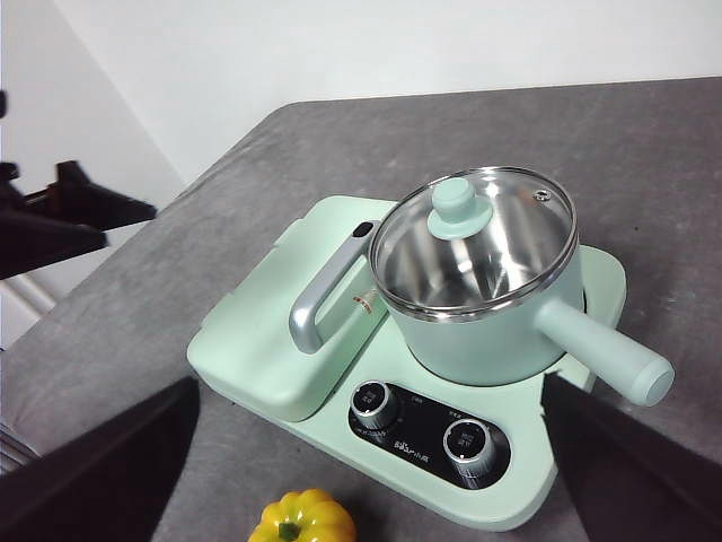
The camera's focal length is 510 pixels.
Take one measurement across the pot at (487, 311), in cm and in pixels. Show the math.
Actual size ≈ 17.6 cm
Edges: (477, 385), (501, 167)
Size in the image = √((501 - 477)² + (385 - 167)²) = 219 px
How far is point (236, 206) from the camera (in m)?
0.86
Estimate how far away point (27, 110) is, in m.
1.28
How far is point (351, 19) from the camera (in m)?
0.88
